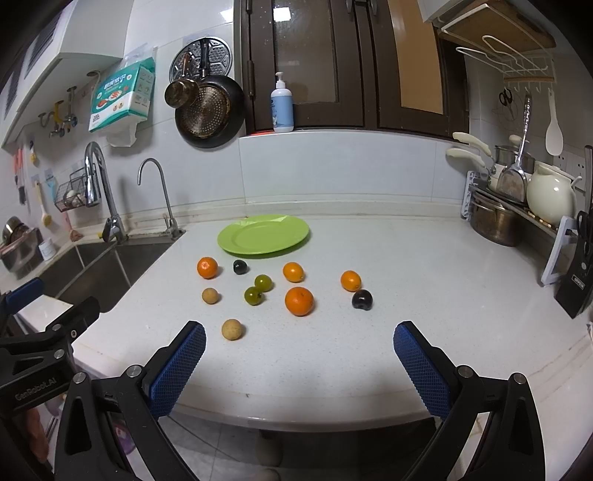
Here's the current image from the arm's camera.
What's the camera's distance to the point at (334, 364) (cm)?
24.2
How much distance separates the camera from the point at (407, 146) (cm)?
55.3
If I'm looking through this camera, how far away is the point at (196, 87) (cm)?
44.7
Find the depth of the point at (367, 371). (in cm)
22.7
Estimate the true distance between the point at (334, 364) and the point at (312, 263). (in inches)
8.8
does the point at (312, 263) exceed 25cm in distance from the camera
Yep
